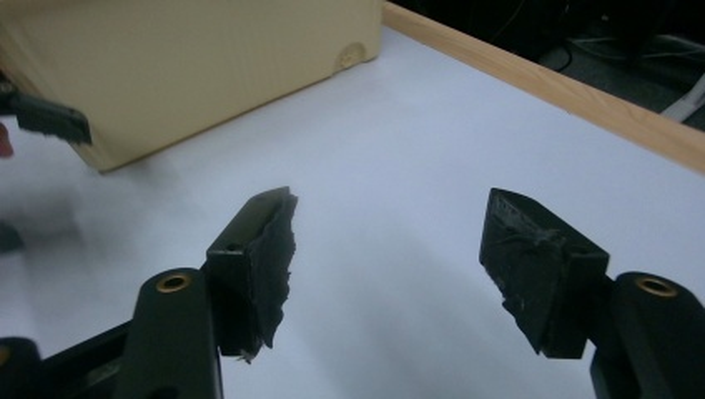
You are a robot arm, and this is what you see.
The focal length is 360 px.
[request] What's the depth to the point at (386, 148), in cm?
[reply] 33.5 centimetres, roughly.
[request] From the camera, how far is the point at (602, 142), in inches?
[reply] Approximately 13.1 inches.
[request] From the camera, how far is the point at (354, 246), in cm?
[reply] Depth: 26.7 centimetres.
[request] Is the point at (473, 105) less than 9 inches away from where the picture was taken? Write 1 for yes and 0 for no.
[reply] 0
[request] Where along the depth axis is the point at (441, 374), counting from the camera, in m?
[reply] Its depth is about 0.208 metres.
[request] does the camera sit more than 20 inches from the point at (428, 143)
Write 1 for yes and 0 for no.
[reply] 0
